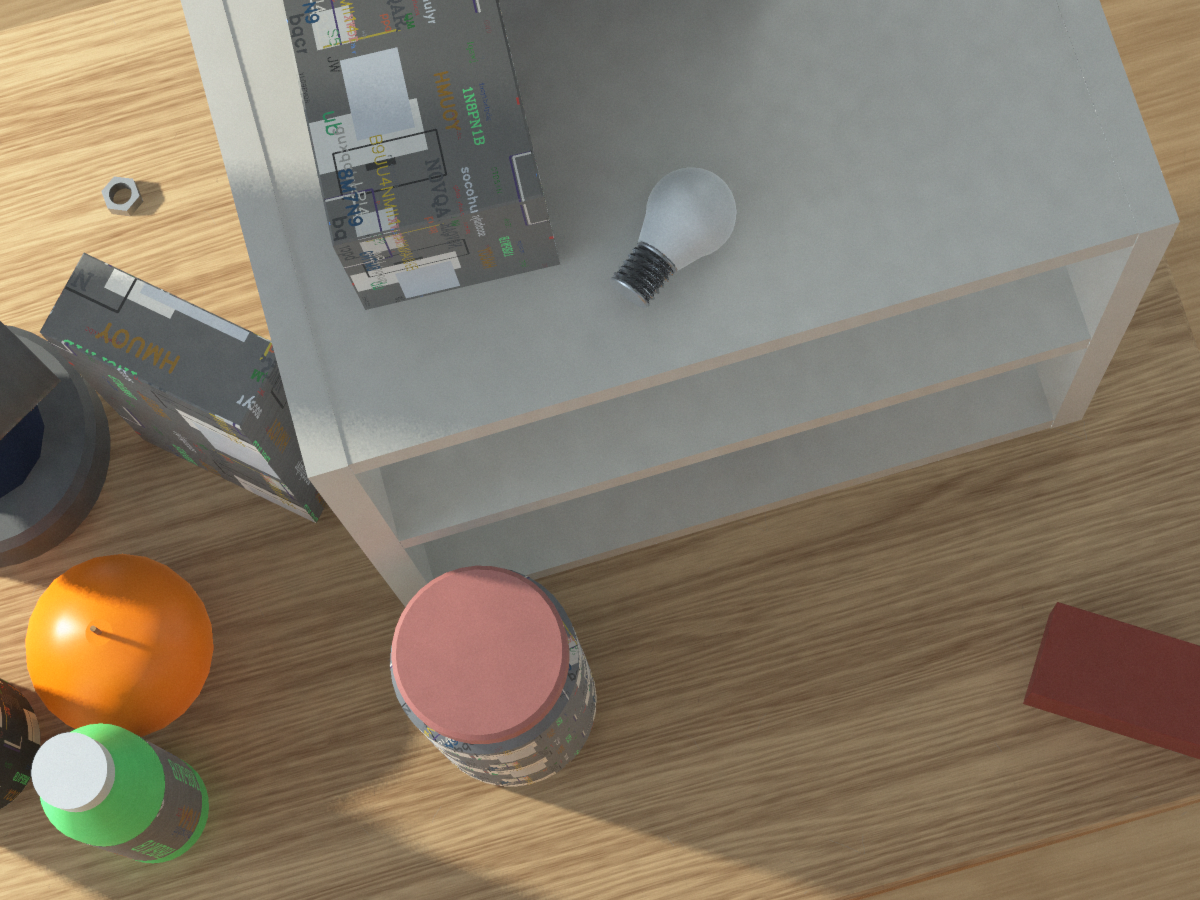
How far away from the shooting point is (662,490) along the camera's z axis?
3.814 ft

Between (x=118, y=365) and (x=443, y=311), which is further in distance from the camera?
(x=118, y=365)

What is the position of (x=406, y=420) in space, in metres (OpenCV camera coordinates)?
(-0.067, -0.010, 0.901)

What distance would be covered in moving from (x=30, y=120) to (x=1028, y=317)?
49.9 centimetres

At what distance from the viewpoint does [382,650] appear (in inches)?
45.98

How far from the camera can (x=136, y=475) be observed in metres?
1.194

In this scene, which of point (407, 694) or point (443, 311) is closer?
point (443, 311)

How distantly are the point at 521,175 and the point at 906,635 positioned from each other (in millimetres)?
393

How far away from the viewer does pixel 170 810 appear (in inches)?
42.72

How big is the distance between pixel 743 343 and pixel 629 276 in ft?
0.157

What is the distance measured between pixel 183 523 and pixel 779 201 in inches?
15.51

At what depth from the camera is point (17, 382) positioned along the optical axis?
3.478 ft

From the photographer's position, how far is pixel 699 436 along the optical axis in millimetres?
1031

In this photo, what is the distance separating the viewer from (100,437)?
1.176 meters

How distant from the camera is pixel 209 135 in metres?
1.231

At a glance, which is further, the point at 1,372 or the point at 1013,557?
the point at 1013,557

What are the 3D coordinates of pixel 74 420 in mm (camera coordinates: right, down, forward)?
(-237, -13, 1165)
